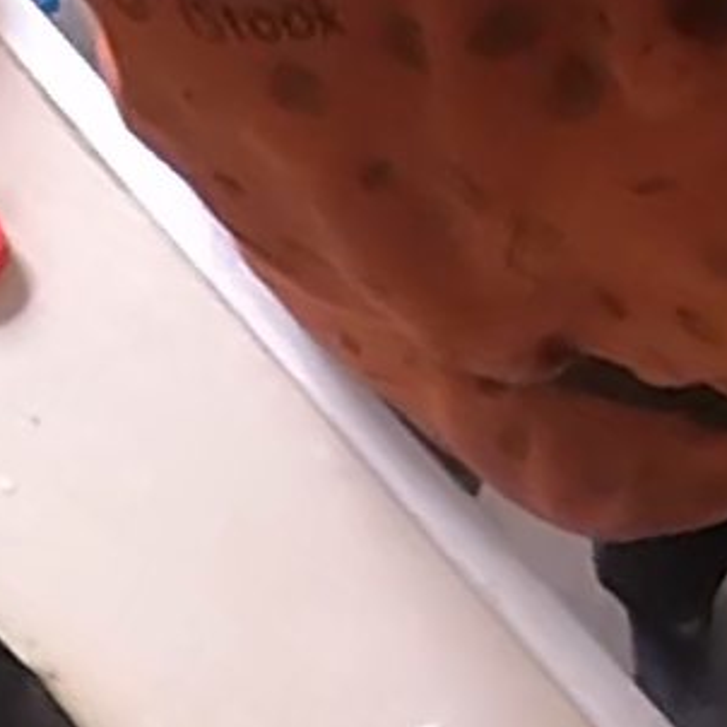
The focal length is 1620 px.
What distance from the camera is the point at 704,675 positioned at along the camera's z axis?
4.058 ft

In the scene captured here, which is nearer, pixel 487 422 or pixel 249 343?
pixel 487 422

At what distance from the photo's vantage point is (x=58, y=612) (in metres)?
0.543

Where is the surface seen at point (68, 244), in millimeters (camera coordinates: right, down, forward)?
(-108, -44, 593)

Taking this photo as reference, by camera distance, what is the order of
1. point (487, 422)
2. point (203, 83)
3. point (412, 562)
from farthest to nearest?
point (412, 562)
point (487, 422)
point (203, 83)

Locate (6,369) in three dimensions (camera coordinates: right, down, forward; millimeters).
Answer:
(-129, 2, 576)

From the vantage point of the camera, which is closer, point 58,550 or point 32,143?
point 58,550

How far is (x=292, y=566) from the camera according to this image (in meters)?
0.555

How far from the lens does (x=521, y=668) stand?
53.8 centimetres

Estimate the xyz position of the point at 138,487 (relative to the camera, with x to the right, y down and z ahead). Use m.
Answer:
(-0.079, 0.043, 0.561)

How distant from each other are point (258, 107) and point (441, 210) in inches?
1.77

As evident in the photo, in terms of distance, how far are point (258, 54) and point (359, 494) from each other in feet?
0.869

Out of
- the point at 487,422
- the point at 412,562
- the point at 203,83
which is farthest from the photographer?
the point at 412,562

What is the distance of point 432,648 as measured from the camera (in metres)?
0.541

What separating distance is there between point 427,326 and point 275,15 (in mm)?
106

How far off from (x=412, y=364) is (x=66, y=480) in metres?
0.141

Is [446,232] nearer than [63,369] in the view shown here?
Yes

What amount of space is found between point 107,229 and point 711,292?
0.308 metres

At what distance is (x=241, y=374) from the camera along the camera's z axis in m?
0.578

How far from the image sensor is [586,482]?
0.507 meters

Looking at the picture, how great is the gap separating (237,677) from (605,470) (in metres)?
0.142

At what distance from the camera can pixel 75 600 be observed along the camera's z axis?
544mm

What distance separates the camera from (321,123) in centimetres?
33.7
